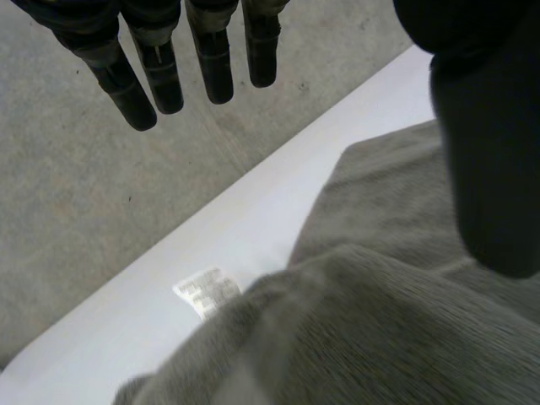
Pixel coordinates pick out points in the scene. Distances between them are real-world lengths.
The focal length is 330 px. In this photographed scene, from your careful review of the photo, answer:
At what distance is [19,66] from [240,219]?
41.9 centimetres

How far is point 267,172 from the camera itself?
625mm

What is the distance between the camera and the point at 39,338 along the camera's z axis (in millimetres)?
587

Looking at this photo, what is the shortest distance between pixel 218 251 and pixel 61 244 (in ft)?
1.056

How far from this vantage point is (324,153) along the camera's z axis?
54.6 centimetres

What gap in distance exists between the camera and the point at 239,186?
0.648m

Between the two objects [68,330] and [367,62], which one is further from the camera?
[367,62]

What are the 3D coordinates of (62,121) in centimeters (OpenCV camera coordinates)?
(-34.8, -14.1, 54.8)

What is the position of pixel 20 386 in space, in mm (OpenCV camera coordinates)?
(-361, 262, 475)

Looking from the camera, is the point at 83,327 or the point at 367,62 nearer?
the point at 83,327

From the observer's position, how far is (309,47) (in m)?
0.696

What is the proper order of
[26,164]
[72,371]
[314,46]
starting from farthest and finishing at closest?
1. [314,46]
2. [26,164]
3. [72,371]

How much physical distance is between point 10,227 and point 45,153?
0.136m

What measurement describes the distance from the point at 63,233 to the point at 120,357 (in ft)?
0.990

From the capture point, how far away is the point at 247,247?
433 millimetres

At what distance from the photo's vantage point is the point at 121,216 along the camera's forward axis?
61.7 cm

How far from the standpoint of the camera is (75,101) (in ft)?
1.803

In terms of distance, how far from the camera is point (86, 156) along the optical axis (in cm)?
57.3

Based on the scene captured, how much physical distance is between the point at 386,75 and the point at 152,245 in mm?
607

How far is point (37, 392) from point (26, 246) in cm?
24.7

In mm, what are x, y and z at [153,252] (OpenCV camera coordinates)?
(-220, 89, 618)

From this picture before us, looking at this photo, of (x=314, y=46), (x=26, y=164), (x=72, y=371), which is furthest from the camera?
(x=314, y=46)
